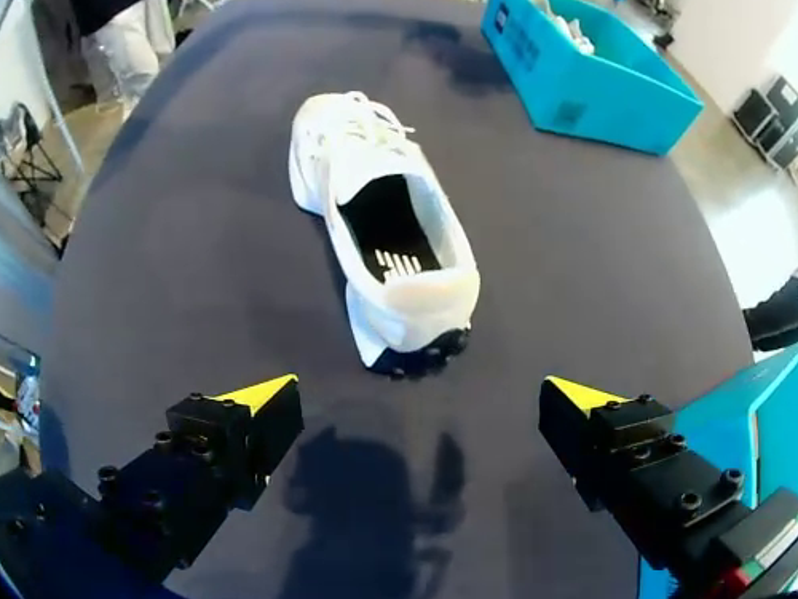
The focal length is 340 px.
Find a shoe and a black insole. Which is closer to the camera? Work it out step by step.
Shoe: at (359, 174), depth ≈ 20.2 cm
Black insole: at (380, 218), depth ≈ 26.8 cm
Compare the depths: 20.2 < 26.8
Closer to the camera: shoe
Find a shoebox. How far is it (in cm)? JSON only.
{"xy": [618, 95], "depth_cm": 37.4}
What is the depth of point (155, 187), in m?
0.298
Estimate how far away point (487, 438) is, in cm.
24.4
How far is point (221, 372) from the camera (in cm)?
23.1
